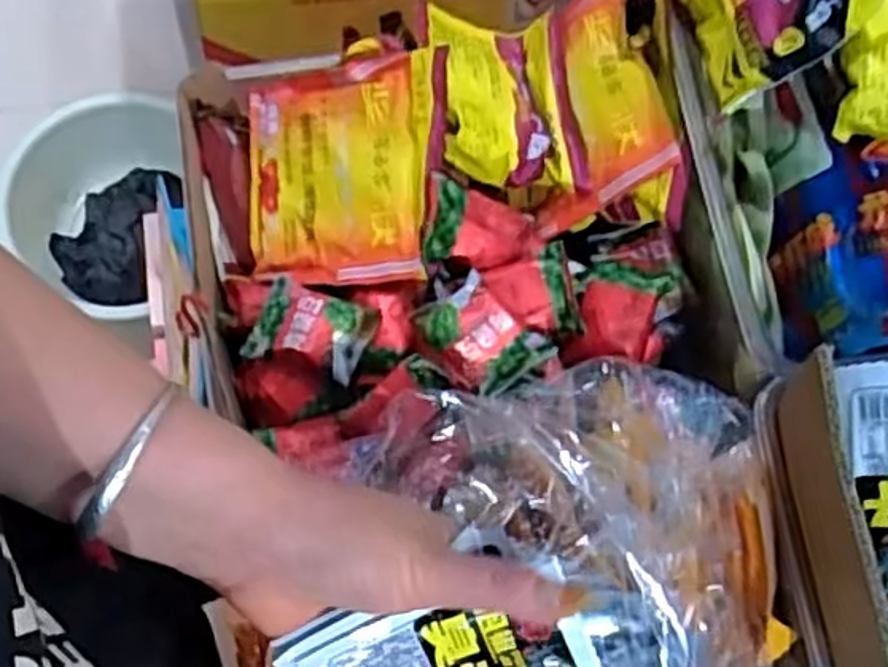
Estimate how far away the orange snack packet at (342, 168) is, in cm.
58.5
